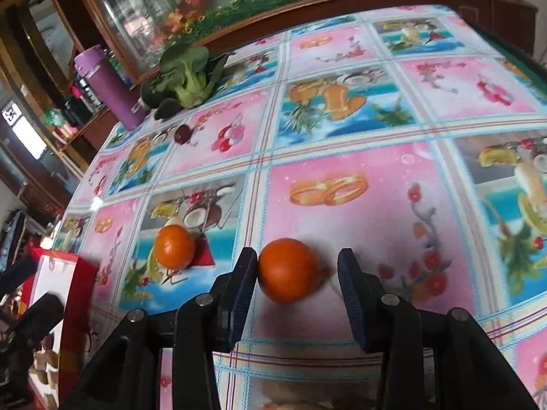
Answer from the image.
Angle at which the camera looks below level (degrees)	49
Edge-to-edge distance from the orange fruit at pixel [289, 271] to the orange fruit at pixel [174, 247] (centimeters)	6.6
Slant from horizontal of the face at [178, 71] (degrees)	61
